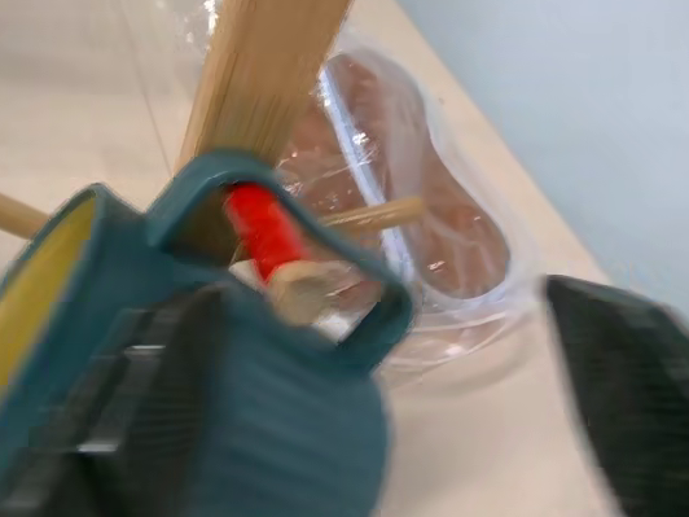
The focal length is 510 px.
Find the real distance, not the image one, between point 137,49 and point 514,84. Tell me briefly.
Approximately 17.4 inches.
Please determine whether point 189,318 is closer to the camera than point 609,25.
Yes
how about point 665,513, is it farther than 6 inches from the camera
No
